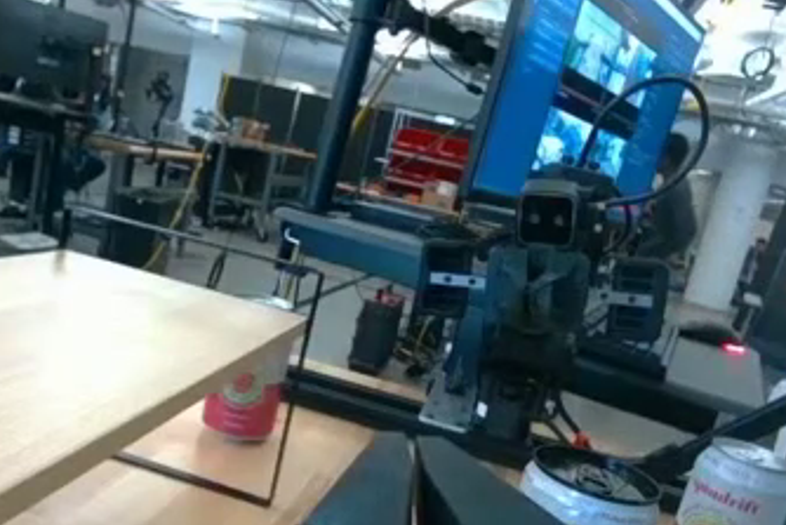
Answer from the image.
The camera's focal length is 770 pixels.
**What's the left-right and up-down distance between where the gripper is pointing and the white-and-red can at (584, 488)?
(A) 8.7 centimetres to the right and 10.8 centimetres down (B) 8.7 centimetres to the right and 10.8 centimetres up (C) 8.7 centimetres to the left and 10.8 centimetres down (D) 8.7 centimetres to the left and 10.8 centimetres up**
A

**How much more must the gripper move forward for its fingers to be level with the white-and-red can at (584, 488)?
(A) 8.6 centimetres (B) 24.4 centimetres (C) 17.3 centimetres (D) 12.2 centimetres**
C

